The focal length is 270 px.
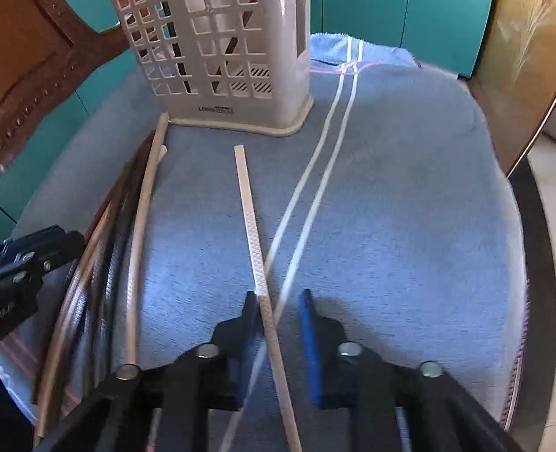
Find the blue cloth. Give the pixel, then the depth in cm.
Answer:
(391, 219), 16.2 cm

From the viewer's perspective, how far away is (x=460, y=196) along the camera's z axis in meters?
0.169

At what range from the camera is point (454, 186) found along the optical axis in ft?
0.567

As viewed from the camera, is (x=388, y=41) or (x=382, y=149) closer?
(x=382, y=149)

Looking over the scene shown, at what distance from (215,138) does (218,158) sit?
1.00 inches

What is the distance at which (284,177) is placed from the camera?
183 mm

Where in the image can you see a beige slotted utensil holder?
[222,44]

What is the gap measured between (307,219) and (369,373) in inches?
4.36

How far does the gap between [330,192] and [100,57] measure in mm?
274

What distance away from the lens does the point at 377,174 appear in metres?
0.181

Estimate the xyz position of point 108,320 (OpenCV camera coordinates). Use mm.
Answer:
(-101, 55, 130)

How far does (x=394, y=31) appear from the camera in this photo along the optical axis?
1013mm

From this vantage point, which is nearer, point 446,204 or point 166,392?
point 166,392

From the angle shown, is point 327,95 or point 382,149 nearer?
point 382,149

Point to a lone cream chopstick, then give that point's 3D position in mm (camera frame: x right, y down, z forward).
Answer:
[250, 210], at (-17, -10, 169)

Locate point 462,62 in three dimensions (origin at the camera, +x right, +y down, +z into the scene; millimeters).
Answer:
(979, -881, 979)

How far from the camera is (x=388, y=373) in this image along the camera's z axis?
63 millimetres

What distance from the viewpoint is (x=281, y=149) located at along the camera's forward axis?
198 mm

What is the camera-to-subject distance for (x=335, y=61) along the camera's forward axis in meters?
0.255

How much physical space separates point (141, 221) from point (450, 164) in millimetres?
238
